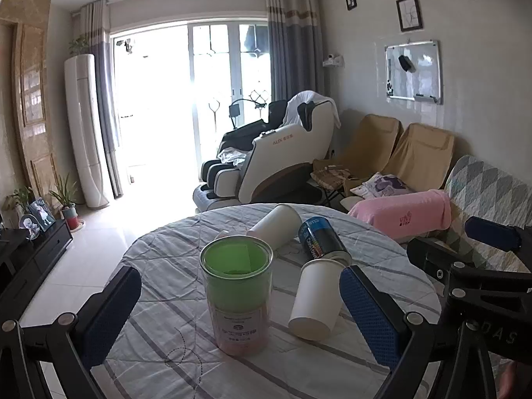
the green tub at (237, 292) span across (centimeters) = 5.9
